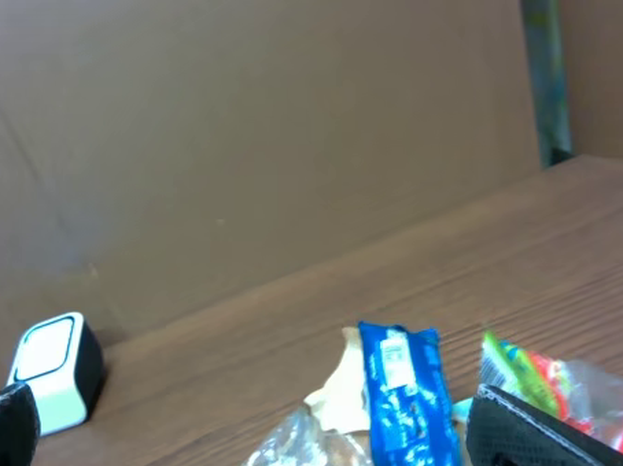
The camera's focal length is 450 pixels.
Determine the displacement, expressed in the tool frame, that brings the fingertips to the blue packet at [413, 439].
Right: 9.5 cm, then down: 13.8 cm, then forward: 11.6 cm
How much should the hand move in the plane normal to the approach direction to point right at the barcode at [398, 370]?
Right: 9.6 cm, then down: 12.3 cm
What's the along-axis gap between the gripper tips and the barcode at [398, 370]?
About 15.7 cm
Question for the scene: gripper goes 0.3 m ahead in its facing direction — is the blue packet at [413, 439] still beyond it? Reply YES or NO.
NO
